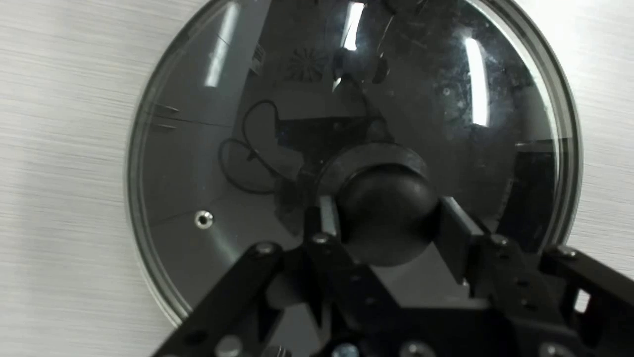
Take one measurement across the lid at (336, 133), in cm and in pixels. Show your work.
Real span ≈ 24.3 cm
Opposite edges: (128, 174), (568, 88)
Span in pixels = √((568 - 128)² + (174 - 88)²) = 448 px
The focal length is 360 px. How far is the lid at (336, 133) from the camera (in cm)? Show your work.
Distance from the camera = focal length × real span / span in pixels = 360 × 24.3 / 448 = 19.5 cm
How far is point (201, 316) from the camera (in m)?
0.090
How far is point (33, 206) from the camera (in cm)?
28.7
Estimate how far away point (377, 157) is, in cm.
16.5
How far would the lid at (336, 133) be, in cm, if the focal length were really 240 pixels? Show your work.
Distance from the camera = focal length × real span / span in pixels = 240 × 24.3 / 448 = 13.0 cm
